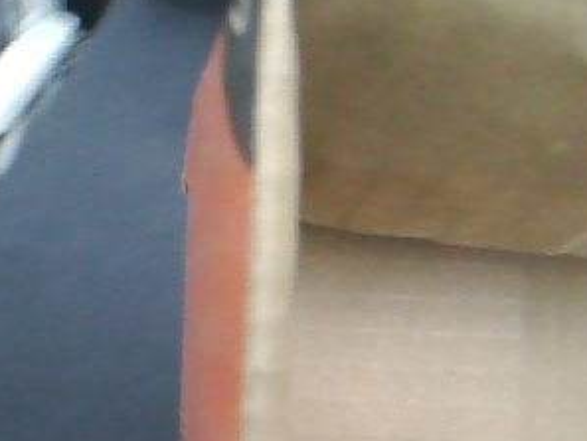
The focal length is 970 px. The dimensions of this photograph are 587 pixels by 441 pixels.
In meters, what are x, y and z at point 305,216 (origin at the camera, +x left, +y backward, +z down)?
(-0.002, -0.197, -0.001)

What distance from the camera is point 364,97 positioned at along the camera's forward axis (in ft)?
0.486

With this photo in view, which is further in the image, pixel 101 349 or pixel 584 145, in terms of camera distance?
pixel 101 349

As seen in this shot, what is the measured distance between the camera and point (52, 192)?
0.645m

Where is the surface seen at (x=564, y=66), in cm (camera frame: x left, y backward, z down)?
(-3.8, -14.3, -2.2)

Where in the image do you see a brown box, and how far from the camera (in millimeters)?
[220,327], 107 millimeters

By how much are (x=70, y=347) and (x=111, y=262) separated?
7.8cm

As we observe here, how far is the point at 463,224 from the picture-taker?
200 millimetres

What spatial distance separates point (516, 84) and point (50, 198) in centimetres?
52.9

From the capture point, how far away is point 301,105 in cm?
14.6

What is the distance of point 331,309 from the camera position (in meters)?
0.215

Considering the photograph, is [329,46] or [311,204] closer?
[329,46]

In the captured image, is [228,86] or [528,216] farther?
[528,216]

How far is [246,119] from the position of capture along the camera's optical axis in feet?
0.346

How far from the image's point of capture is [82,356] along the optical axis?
1.777ft

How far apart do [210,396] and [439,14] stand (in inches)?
2.34

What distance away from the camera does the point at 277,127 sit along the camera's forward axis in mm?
100
